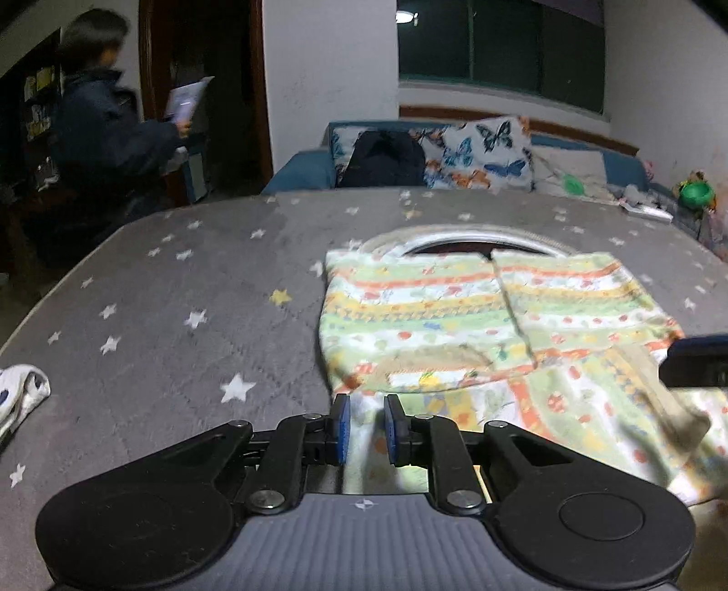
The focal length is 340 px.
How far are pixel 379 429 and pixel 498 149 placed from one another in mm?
1835

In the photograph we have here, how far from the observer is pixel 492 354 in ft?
0.695

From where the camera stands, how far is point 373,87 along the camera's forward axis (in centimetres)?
159.0

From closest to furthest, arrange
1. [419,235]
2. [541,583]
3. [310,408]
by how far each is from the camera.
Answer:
[541,583]
[310,408]
[419,235]

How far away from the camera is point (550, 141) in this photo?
5.142 ft

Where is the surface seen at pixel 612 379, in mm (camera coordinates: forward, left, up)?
(166, -149, -38)

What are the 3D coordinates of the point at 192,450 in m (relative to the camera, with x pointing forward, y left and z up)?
(0.075, 0.046, -0.035)

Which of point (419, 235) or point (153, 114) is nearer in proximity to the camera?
point (419, 235)

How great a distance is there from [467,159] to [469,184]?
5.46 inches

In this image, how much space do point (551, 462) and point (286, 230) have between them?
15.32 inches

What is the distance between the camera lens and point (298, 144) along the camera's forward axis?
1.777 metres

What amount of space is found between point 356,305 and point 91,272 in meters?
0.401

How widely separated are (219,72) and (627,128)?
3.788m

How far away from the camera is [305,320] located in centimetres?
25.2

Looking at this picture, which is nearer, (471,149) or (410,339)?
(410,339)

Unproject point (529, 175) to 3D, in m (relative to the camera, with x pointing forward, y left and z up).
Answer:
(1.584, -0.875, 0.779)

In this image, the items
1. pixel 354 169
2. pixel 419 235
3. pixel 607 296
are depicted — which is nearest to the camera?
pixel 607 296

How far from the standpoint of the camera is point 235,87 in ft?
8.624

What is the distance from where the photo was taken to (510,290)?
0.900ft

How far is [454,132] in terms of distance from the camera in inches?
61.36

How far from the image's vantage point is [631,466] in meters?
0.117

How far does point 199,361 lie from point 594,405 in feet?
0.828

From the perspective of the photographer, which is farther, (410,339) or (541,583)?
(410,339)
